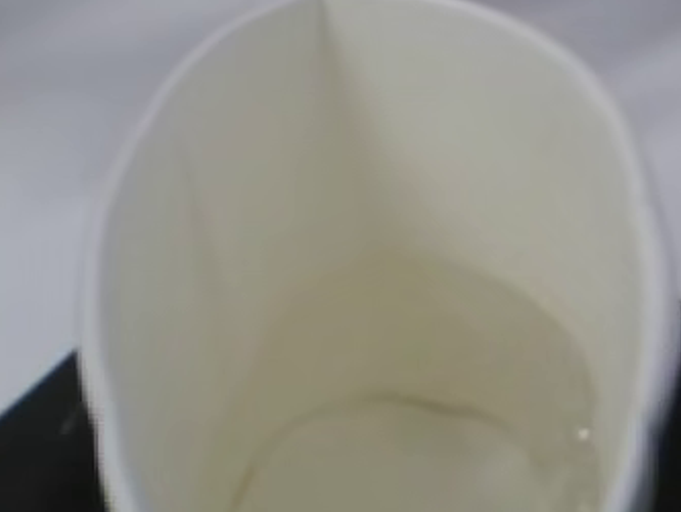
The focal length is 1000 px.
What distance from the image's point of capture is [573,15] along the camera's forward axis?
33.1 centimetres

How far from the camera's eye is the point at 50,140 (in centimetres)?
37.3

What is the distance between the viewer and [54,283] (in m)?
0.322

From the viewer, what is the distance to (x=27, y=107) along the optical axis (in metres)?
0.391

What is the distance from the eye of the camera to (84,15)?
42.5 cm

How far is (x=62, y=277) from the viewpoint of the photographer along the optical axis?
323 millimetres

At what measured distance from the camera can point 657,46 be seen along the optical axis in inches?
12.20

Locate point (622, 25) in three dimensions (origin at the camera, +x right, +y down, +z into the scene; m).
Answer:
(0.093, -0.075, 0.320)

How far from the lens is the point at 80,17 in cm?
42.5

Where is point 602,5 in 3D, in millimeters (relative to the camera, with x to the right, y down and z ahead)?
(89, -85, 330)

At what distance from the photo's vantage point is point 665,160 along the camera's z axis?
0.915ft
